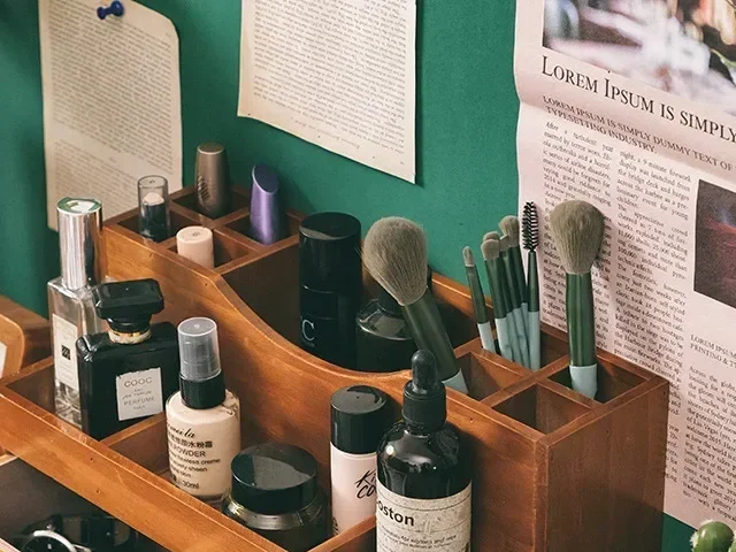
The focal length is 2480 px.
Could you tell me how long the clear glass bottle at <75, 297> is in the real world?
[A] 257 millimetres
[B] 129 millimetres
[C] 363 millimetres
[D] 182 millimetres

[B] 129 millimetres

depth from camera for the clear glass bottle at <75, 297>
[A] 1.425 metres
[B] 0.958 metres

[A] 1.425 metres

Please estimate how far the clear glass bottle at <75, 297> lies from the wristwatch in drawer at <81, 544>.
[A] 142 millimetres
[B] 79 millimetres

[A] 142 millimetres

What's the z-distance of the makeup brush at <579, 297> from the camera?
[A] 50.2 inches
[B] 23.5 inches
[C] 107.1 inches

[A] 50.2 inches

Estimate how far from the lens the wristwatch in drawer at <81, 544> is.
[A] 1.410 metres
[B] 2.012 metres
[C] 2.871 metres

[A] 1.410 metres

